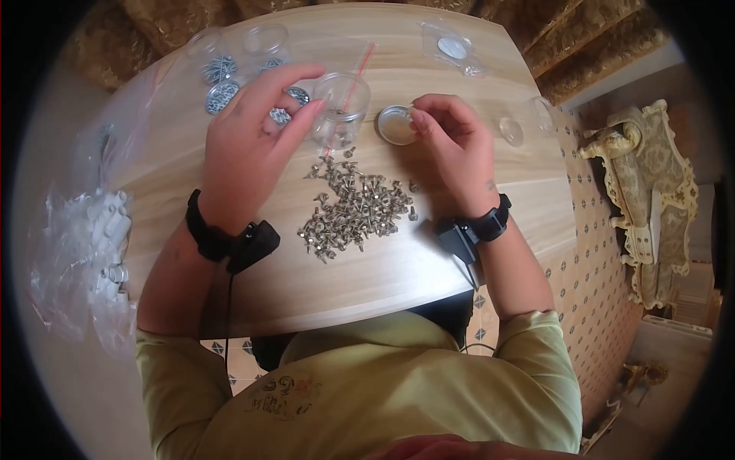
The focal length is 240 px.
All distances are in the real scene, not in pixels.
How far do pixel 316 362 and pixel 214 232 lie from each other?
7.91 inches

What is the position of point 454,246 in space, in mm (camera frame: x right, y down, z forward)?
(110, 14, 291)

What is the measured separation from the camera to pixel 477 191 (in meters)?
0.240

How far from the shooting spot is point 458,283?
1.109 ft

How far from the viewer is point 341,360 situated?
0.896 ft

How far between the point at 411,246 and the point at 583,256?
1818 mm

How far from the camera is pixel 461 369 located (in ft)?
0.779

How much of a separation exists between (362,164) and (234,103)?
21.5 cm

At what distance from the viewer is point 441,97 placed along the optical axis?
214 millimetres

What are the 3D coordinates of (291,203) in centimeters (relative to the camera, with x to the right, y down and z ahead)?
(-10.5, -4.3, 30.4)

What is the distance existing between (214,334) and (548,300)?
0.521 metres

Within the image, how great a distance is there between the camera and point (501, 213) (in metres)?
0.253

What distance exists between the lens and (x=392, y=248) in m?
0.321

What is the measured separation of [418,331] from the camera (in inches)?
13.99

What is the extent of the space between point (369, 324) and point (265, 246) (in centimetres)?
21.1

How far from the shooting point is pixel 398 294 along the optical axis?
327mm

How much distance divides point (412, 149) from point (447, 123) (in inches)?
2.98

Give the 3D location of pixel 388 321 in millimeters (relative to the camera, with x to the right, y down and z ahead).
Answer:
(30, 138, 363)
